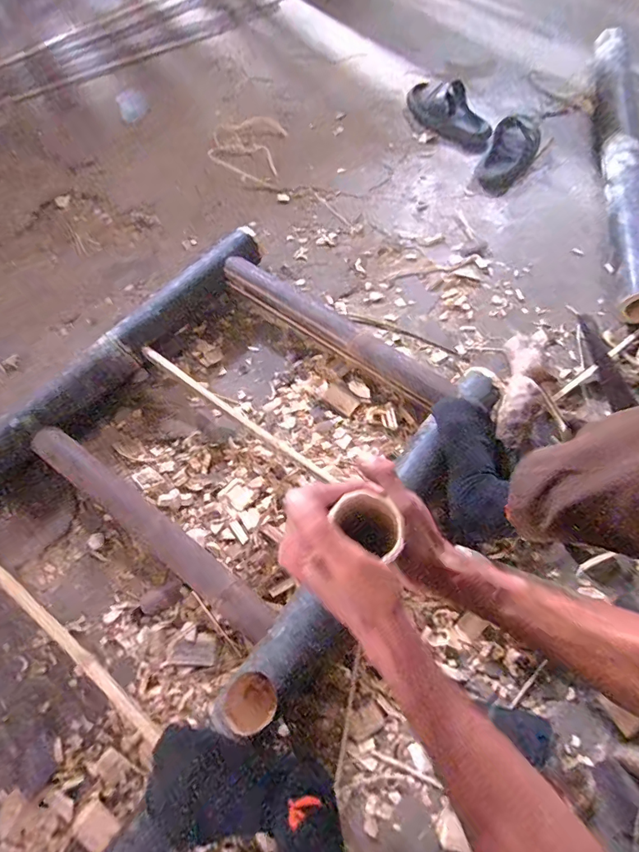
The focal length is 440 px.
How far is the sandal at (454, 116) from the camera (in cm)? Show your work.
Edge pixels: (426, 81), (472, 152)
Physical size ≈ 20.5 cm
Apparent size = √((472 - 426)² + (152 - 81)²) = 85 px
Depth = focal length × physical size / apparent size = 440 × 20.5 / 85 = 106.1 cm
